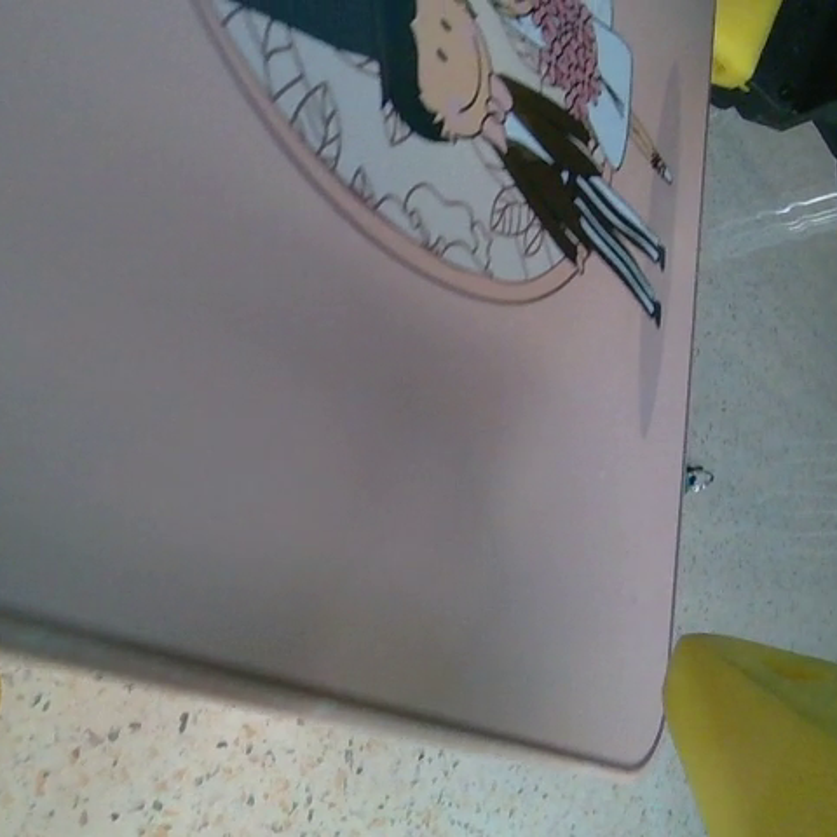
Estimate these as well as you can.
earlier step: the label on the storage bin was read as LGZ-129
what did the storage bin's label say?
the storage bin's label said LGZ-129.
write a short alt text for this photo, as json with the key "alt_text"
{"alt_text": "close-up of a pinkish rounded-corner panel with a cartoon couple on it, above a speckled surface"}
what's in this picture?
a close view of a flat pinkish item with a cartoon of two people on it, over a speckled surface, with yellow gripper fingers at the right edge.
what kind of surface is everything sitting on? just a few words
a pale speckled surface, like terrazzo
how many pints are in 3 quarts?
6 pints
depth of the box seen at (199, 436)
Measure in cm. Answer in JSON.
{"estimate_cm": 7.4}
